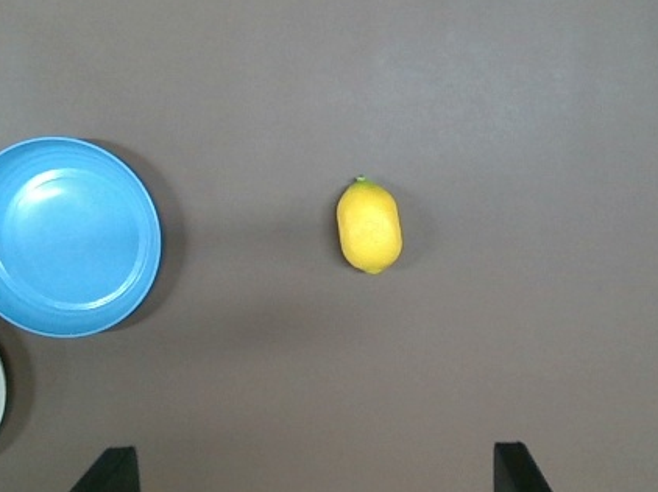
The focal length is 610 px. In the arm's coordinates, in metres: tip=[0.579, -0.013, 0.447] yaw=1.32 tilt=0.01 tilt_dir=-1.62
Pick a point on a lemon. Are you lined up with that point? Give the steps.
Lemon: pixel (370, 229)
Spot straight below the gripper: (346, 246)
Error right in the picture ≈ 0.021 m
Error up in the picture ≈ 0.017 m
Picture right, in the arm's axes = (cos(yaw), sin(yaw)) = (cos(1.32), sin(1.32)) = (0.248, 0.969)
Picture up, in the arm's axes = (-sin(yaw), cos(yaw)) = (-0.969, 0.248)
Move = error right × picture right + error up × picture up = 0.021 × (0.248, 0.969) + 0.017 × (-0.969, 0.248) = (-0.011, 0.025) m
New position = tip + move = (0.579, -0.013) + (-0.011, 0.025) = (0.568, 0.012) m
Distance to move = √((-0.011)² + 0.025²) = 0.027 m
Lined up (within 0.02 m)? 0.027 ≥ 0.02, so no
